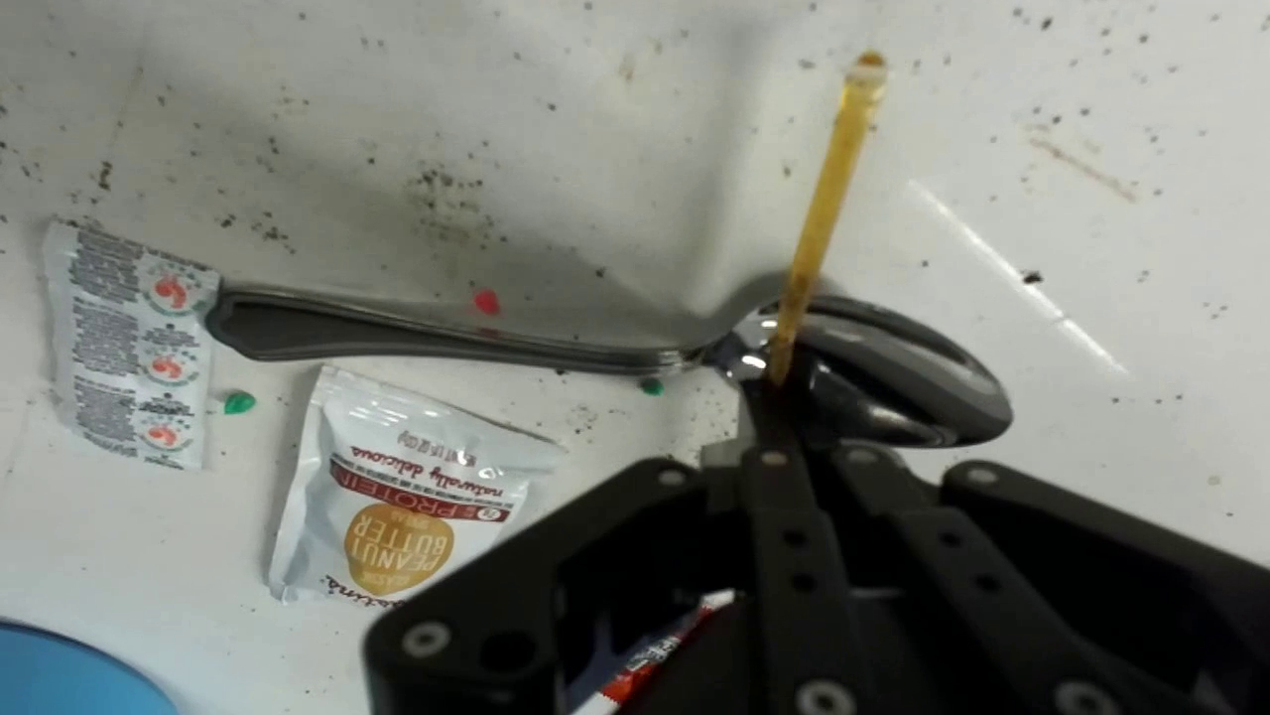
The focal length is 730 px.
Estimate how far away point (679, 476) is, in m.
0.119
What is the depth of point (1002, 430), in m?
0.165
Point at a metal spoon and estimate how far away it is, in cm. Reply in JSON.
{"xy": [556, 352], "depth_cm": 18.4}
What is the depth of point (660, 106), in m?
0.149
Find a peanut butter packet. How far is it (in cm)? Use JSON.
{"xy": [402, 486], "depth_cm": 20.7}
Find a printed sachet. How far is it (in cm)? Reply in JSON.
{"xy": [134, 348], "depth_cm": 18.8}
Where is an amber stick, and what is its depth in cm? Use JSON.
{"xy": [824, 216], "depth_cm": 15.8}
